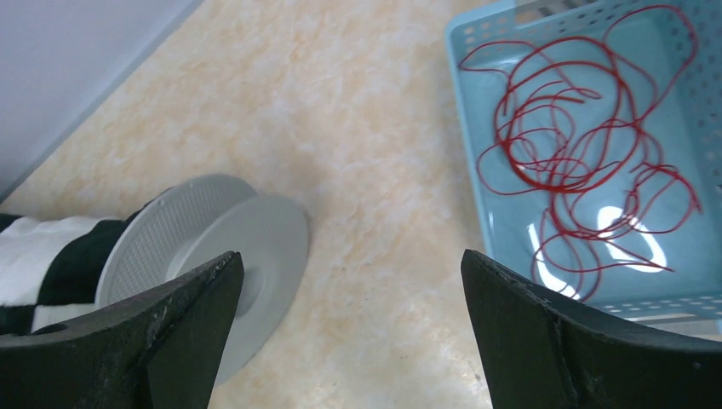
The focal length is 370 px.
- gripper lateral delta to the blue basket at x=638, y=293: Right 10 inches.
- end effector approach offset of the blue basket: 3 inches.
